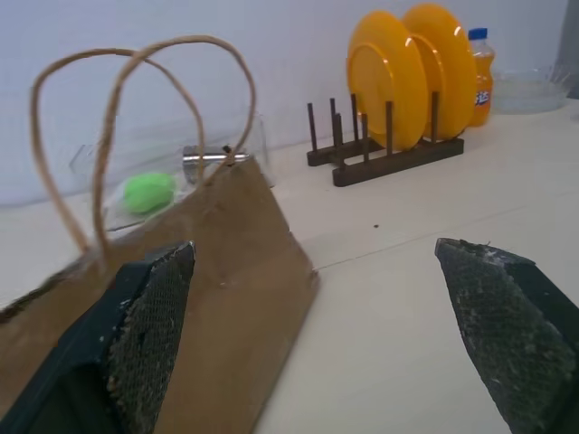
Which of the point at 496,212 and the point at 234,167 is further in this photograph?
the point at 496,212

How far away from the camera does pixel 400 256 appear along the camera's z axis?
32.7cm

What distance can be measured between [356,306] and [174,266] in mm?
213

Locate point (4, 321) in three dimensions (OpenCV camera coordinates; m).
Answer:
(-0.101, 0.036, 0.124)

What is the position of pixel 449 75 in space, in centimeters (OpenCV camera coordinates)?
(20.4, -18.4, 45.3)

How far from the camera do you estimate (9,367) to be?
12.3 centimetres

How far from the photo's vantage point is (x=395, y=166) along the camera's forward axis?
0.496 m

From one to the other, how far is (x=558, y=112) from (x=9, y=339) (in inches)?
31.75

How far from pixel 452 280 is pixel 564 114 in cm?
71.2

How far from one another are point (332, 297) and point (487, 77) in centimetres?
50.7

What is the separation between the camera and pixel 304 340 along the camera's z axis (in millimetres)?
255

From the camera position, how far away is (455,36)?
1.418 feet

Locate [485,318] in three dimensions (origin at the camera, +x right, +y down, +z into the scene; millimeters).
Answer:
(43, 22, 78)

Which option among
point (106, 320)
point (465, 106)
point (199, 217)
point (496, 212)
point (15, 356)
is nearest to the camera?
point (106, 320)

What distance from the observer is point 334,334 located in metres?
0.255

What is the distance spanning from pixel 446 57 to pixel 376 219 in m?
0.235

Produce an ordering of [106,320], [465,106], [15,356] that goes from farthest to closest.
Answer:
[465,106] > [15,356] > [106,320]

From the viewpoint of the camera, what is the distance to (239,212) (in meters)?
0.241

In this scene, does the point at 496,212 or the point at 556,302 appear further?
the point at 496,212

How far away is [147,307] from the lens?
70mm

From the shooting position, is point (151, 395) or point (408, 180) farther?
point (408, 180)

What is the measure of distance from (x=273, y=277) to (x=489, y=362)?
18.6 centimetres

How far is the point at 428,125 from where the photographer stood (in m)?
0.524
